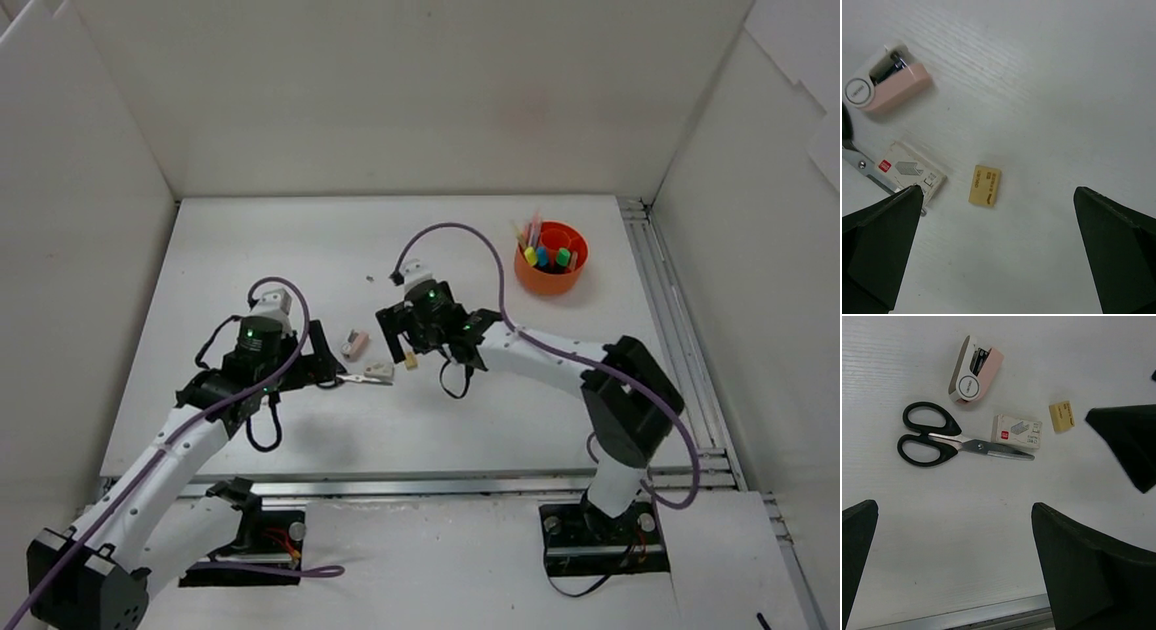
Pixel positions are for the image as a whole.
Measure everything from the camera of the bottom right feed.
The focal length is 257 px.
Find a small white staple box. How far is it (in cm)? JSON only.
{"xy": [1018, 431], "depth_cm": 27.7}
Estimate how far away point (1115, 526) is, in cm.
35.4
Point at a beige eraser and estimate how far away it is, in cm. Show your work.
Pixel: (1061, 419)
Edges: (1058, 402), (1065, 431)
Span in pixels = √((1065 - 1058)² + (431 - 402)²) = 30 px
Real span ≈ 3.4 cm
Depth = focal length × real span / span in pixels = 257 × 3.4 / 30 = 29.1 cm
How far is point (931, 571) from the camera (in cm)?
27.7
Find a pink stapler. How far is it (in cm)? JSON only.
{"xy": [976, 369], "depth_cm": 25.4}
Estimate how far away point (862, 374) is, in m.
0.24
